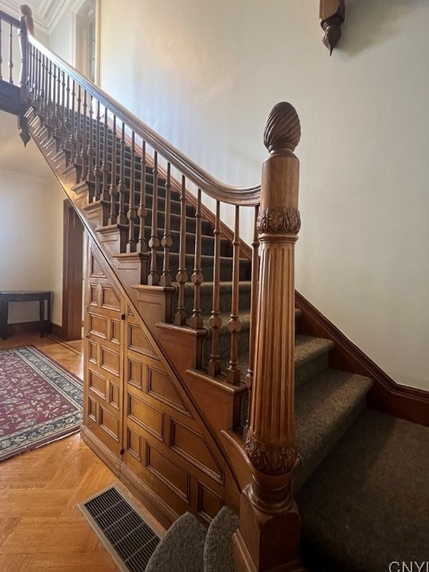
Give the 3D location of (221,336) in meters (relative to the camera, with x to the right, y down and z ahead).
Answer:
(0.03, 0.24, 1.29)

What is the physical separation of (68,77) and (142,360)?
2.41m

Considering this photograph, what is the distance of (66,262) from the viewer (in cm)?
442

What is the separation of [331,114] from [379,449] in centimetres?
194

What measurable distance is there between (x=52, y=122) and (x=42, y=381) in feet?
8.52

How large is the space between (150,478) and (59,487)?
1.85 feet

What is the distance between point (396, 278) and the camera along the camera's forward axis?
1.54 m

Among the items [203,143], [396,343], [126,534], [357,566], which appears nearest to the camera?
[357,566]

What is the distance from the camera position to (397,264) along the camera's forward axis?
1.53m

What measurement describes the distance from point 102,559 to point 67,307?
3890 mm

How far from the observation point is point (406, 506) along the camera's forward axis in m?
0.94

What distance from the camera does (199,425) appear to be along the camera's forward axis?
1180 mm

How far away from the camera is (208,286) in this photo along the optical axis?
1.50 metres

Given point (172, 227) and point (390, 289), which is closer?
point (390, 289)

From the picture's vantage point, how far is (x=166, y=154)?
1308 mm

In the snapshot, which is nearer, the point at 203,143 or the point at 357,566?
the point at 357,566

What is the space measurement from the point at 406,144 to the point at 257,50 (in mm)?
1441

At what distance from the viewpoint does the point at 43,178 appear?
4.82 metres

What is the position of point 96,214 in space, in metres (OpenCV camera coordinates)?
(-0.78, -0.48, 1.78)

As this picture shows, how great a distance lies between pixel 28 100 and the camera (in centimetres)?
276

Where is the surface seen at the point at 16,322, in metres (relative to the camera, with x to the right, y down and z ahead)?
(-3.42, 0.61, 4.67)

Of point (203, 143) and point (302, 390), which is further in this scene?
point (203, 143)

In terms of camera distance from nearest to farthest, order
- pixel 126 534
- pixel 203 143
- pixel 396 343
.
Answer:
pixel 126 534
pixel 396 343
pixel 203 143
